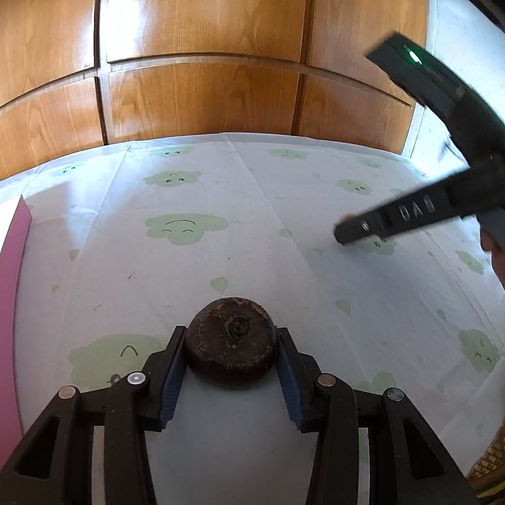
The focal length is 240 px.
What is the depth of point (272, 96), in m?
0.370
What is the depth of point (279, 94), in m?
0.370
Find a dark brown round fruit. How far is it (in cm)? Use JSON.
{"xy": [231, 340], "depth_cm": 9.9}
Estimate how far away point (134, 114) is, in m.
0.343
